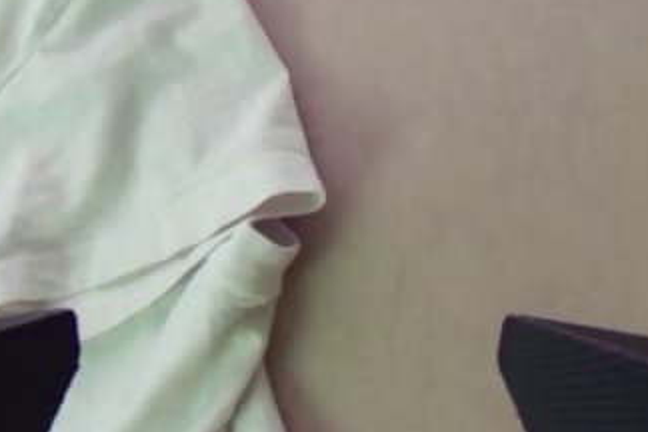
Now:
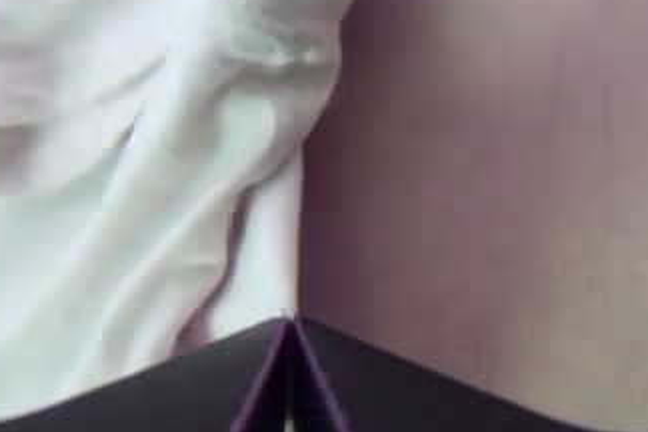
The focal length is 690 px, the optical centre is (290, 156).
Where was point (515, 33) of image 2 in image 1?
[371, 258]
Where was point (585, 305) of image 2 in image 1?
[413, 431]
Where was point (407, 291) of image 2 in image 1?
[299, 422]
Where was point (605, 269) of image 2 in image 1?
[426, 409]
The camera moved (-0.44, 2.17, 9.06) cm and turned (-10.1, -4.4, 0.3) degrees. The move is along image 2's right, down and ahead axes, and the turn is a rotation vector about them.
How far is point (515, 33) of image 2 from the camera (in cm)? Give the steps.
Same point in image 1: (371, 258)
Lens distortion: too large to triangulate
Depth by eye ≈ 15.2 cm
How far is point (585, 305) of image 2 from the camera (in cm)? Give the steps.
Same point in image 1: (413, 431)
Lens distortion: too large to triangulate
Depth by eye ≈ 13.7 cm
